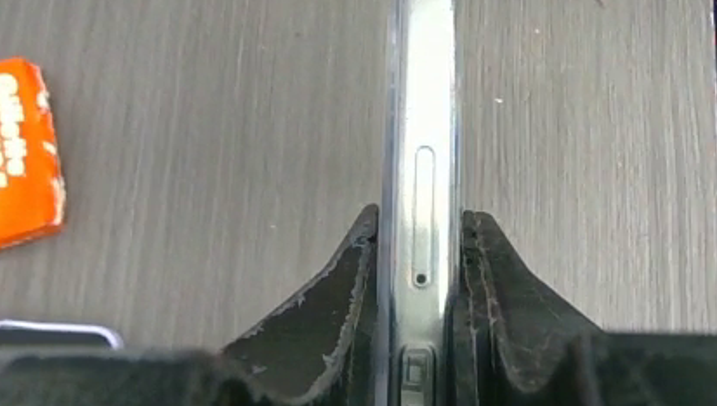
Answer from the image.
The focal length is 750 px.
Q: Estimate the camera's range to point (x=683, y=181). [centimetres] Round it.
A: 41 centimetres.
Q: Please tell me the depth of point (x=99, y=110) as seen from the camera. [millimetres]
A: About 455 millimetres.
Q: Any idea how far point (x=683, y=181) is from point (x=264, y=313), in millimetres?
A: About 245 millimetres, straight-line.
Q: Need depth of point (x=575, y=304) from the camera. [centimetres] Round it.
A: Point (x=575, y=304) sits about 41 centimetres away.
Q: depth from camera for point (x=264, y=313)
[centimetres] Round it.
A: The camera is 42 centimetres from point (x=264, y=313).
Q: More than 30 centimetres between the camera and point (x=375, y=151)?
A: Yes.
